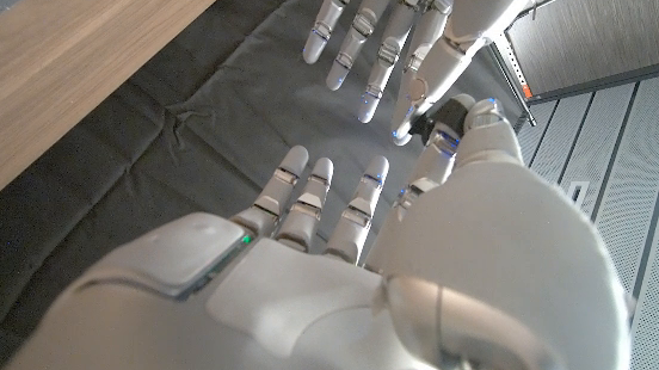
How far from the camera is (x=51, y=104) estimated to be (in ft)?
1.167

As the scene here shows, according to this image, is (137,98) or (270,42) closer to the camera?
(137,98)

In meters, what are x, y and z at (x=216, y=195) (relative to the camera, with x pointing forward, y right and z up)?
(0.547, -0.220, -0.020)

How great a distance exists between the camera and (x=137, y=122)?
502mm

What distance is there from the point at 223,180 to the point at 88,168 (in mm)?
199

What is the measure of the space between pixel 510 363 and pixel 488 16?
15.0 cm

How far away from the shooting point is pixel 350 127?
0.649 metres

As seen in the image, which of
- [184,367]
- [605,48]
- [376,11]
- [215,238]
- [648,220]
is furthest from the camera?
[605,48]

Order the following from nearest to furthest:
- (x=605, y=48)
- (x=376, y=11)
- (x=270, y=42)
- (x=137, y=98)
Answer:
(x=376, y=11), (x=137, y=98), (x=270, y=42), (x=605, y=48)

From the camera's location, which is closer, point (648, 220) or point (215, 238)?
point (215, 238)

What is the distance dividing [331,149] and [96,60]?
40.5 cm

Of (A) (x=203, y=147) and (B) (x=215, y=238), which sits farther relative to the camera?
(A) (x=203, y=147)

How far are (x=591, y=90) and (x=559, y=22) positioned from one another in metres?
0.419

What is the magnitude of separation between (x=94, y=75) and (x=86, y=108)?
0.073 meters

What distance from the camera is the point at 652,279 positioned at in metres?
0.821

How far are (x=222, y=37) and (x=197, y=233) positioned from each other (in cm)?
57.7

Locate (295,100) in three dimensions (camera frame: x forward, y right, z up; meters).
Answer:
(0.600, -0.071, 0.170)

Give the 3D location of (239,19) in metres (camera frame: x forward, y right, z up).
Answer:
(0.557, -0.175, 0.301)

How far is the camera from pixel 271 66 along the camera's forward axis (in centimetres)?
58.1

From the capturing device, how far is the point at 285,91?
593 mm

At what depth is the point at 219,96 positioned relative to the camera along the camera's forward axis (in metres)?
0.549

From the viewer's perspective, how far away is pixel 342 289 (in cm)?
6.2

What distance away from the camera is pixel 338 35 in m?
0.628
